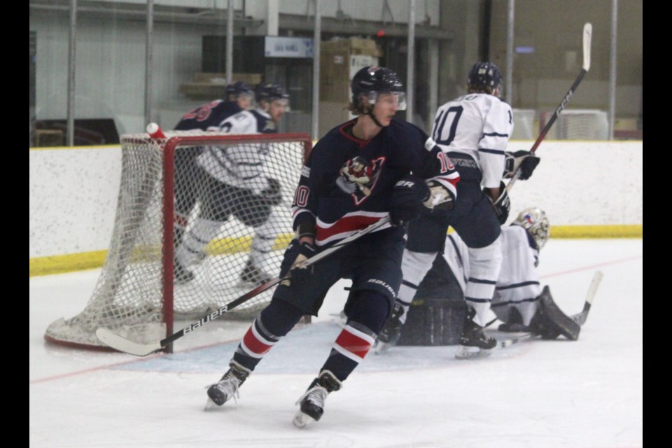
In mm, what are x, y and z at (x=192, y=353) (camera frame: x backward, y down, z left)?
(-8102, 502, 556)

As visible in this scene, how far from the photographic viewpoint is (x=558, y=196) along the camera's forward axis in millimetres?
15195

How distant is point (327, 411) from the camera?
6461 mm

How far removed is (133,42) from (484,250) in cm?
578

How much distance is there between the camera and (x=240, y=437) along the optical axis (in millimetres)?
5844

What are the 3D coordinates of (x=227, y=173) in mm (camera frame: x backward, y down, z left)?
(-9750, -237, 509)

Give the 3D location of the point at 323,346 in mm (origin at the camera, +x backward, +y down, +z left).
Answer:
(-8437, 494, 52)

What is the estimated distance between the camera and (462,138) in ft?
26.7

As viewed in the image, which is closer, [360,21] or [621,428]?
[621,428]

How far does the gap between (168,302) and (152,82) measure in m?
5.77

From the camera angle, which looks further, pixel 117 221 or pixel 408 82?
pixel 408 82

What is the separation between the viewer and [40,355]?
7.97 metres

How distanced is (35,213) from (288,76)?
3912 mm

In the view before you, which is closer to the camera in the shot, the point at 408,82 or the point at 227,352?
the point at 227,352

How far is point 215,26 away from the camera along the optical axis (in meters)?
14.1

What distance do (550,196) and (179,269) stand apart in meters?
6.13

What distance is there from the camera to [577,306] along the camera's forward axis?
1033 centimetres

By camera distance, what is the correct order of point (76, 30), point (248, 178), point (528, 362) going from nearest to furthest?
point (528, 362) < point (248, 178) < point (76, 30)

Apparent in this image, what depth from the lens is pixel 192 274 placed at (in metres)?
9.53

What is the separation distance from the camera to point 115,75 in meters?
13.3

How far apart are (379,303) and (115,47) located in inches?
297

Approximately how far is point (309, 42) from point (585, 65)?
209 inches

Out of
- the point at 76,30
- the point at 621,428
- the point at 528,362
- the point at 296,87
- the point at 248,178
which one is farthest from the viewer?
the point at 296,87
